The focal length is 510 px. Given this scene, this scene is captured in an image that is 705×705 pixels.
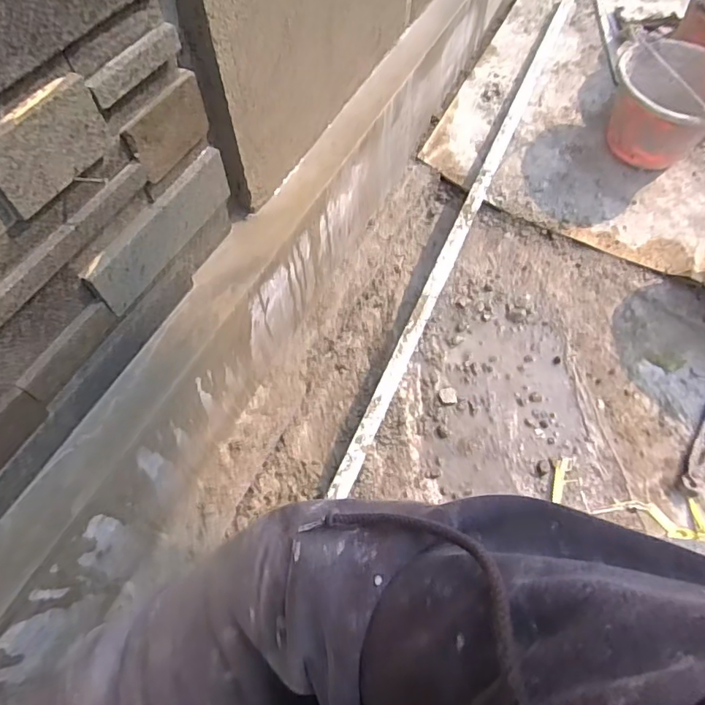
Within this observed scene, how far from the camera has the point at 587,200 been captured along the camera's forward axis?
968 millimetres

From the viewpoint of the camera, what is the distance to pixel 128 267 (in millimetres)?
491

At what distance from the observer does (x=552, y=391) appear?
2.636ft

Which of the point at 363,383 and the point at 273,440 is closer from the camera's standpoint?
the point at 273,440

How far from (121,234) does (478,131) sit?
796 mm

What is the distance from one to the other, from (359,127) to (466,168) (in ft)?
1.074

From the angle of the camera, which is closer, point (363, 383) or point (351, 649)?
point (351, 649)

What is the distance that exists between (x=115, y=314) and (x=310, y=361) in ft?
1.118

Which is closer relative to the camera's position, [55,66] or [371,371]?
[55,66]

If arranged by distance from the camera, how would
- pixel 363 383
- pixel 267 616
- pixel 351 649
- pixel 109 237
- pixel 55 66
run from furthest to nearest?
pixel 363 383
pixel 109 237
pixel 55 66
pixel 267 616
pixel 351 649

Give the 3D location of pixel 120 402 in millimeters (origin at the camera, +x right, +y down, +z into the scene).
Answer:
(-233, 50, 527)

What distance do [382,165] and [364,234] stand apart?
119mm

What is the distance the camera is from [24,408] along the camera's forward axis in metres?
0.450

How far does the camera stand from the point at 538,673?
161 mm

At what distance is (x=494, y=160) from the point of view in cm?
95.8

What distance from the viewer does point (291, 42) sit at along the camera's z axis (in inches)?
22.77

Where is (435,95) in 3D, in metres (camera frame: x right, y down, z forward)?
(0.164, -0.505, 0.981)

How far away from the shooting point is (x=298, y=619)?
10.19 inches

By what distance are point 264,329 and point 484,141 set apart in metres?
0.640

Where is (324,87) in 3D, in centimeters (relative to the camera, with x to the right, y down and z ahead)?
(-3.8, -35.6, 67.7)

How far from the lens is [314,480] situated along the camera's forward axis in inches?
29.36

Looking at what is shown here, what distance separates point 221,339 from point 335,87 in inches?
15.79

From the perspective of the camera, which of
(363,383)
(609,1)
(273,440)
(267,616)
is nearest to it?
(267,616)
